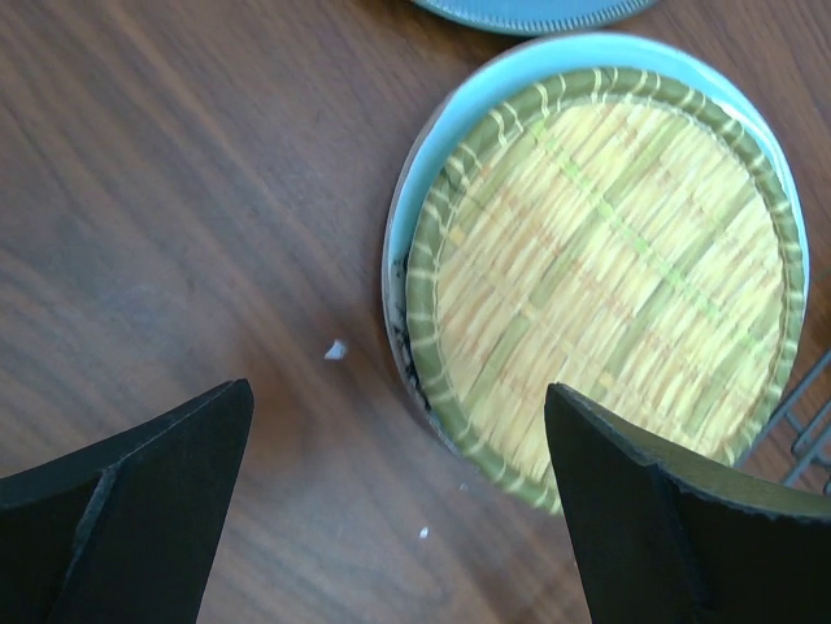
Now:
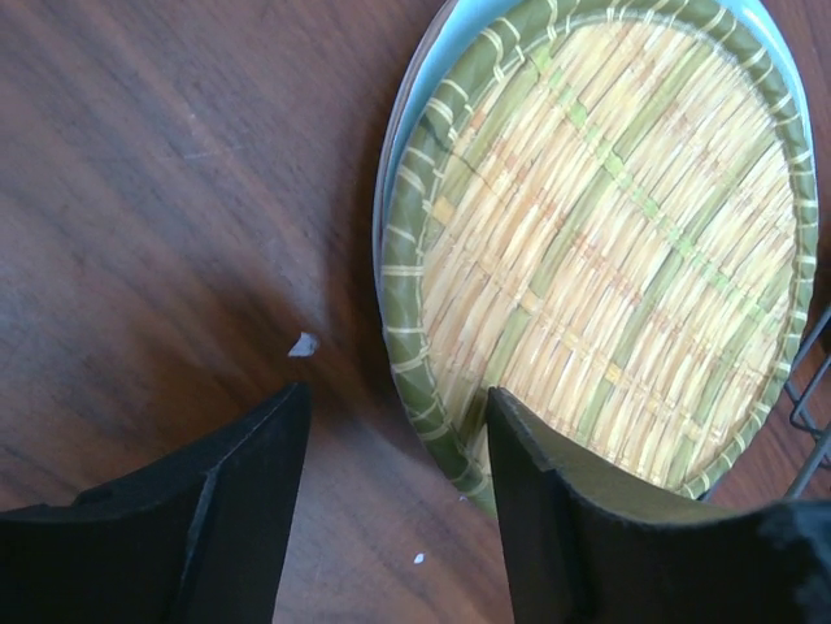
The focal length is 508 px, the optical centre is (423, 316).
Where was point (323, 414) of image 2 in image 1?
[349, 403]
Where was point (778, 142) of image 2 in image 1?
[758, 194]
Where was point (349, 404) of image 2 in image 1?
[369, 398]
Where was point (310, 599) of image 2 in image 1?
[333, 549]
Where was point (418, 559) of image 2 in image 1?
[423, 533]
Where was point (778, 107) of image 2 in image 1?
[754, 165]
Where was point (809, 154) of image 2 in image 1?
[789, 203]
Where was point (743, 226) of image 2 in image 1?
[728, 266]
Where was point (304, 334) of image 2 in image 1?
[337, 341]
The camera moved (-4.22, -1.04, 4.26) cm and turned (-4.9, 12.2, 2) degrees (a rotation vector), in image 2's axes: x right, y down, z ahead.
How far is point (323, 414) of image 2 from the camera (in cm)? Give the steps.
Same point in image 1: (349, 403)
Lens distortion: small
Corrected for the turn = (349, 403) rotated by (4.9, -12.2, -2) degrees = (237, 367)
Parallax in x = 237 - 323 = -86 px
Pixels from centre = 237 - 423 = -186 px
Depth = (focal length * move right - pixels from centre * move ahead) / parallax = (508 * (-4.22) - (-186) * 4.26) / (-86) = (-2143.76 - (-792.36)) / (-86) = -1351.4 / (-86) = 15.7 cm
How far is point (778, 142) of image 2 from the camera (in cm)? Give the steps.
Same point in image 1: (758, 194)
Lens distortion: small
Corrected for the turn = (758, 194) rotated by (4.9, -12.2, -2) degrees = (621, 153)
Parallax in x = 621 - 778 = -157 px
Pixels from centre = 621 - 423 = 198 px
Depth = (focal length * move right - pixels from centre * move ahead) / parallax = (508 * (-4.22) - 198 * 4.26) / (-157) = (-2143.76 - 843.48) / (-157) = -2987.24 / (-157) = 19.0 cm
